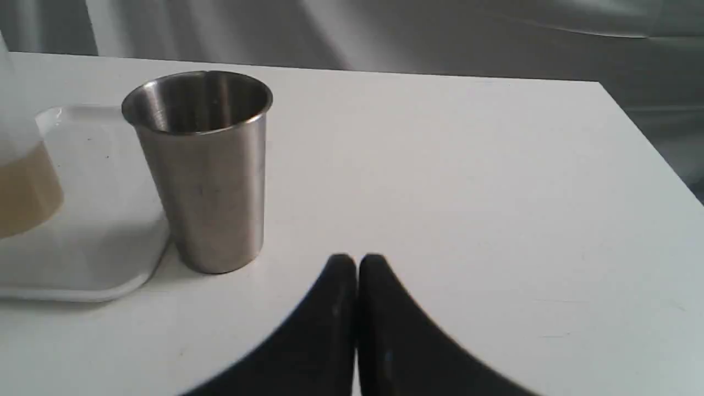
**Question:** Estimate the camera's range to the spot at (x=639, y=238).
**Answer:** Approx. 425 millimetres

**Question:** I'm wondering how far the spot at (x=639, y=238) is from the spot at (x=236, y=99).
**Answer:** Approx. 355 millimetres

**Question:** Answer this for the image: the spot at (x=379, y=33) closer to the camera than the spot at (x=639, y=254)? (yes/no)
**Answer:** No

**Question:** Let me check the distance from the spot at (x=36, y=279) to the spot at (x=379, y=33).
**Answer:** Approx. 993 millimetres

